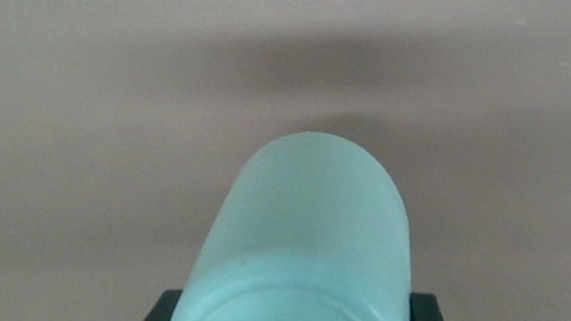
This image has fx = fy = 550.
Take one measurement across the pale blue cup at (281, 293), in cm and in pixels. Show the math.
Real span ≈ 5.2 cm
Edges: (183, 292), (407, 296)
Span in pixels = √((407 - 183)² + (296 - 292)²) = 224 px
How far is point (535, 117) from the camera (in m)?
0.288
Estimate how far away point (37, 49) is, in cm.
27.7
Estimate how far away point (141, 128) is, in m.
0.289
